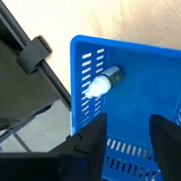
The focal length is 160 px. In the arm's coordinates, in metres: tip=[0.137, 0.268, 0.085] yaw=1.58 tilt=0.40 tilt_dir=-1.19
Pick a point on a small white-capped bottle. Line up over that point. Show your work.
Small white-capped bottle: pixel (103, 83)
Spot straight below the gripper: (150, 73)
Error right in the image ≈ -0.037 m
Error up in the image ≈ -0.001 m
Image right, in the arm's axes = (cos(yaw), sin(yaw)) = (cos(1.58), sin(1.58)) = (-0.009, 1.000)
Image up, in the arm's axes = (-sin(yaw), cos(yaw)) = (-1.000, -0.009)
Move = error right · image right + error up · image up = -0.037 · (-0.009, 1.000) + (-0.001) · (-1.000, -0.009) = (0.001, -0.037) m
Goal = tip + move = (0.137, 0.268) + (0.001, -0.037) = (0.138, 0.231) m
Length of the move = √(0.001² + (-0.037)²) = 0.037 m
Already lined up (within 0.02 m)? 0.037 ≥ 0.02, so no
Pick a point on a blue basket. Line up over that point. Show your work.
Blue basket: pixel (151, 85)
Spot straight below the gripper: (150, 73)
Error right in the image ≈ 0.004 m
Error up in the image ≈ -0.014 m
Image right, in the arm's axes = (cos(yaw), sin(yaw)) = (cos(1.58), sin(1.58)) = (-0.009, 1.000)
Image up, in the arm's axes = (-sin(yaw), cos(yaw)) = (-1.000, -0.009)
Move = error right · image right + error up · image up = 0.004 · (-0.009, 1.000) + (-0.014) · (-1.000, -0.009) = (0.014, 0.004) m
Goal = tip + move = (0.137, 0.268) + (0.014, 0.004) = (0.151, 0.272) m
Length of the move = √(0.014² + 0.004²) = 0.015 m
Already lined up (within 0.02 m)? 0.015 < 0.02, so yes
